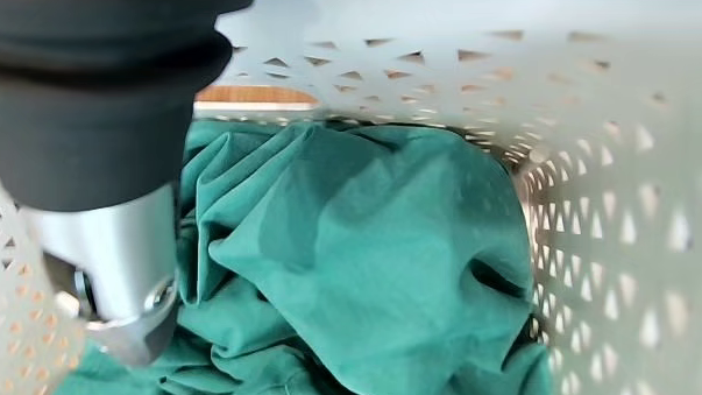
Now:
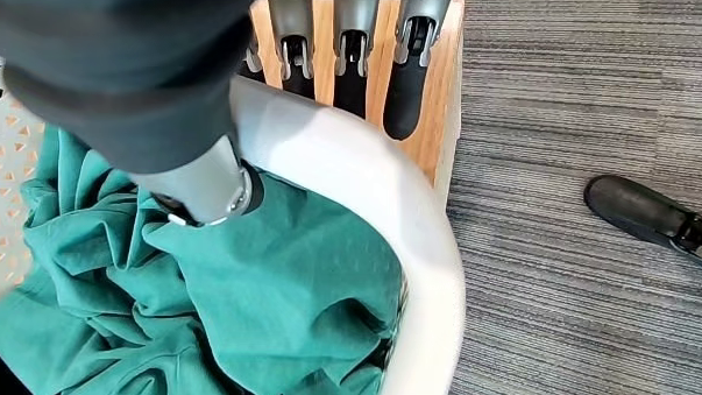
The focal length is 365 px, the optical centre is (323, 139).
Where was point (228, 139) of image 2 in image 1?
on the gripper
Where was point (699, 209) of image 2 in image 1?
out of view
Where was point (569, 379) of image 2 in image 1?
out of view
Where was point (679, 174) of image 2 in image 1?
out of view
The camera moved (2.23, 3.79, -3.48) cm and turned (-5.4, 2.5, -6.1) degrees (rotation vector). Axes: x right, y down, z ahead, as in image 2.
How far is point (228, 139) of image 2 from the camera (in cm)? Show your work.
Match in image 1: it moves with the camera, so can't triangulate
Estimated depth ≈ 6.7 cm
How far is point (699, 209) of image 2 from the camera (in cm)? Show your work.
Match in image 1: out of view, so can't triangulate
Estimated depth ≈ 45.7 cm
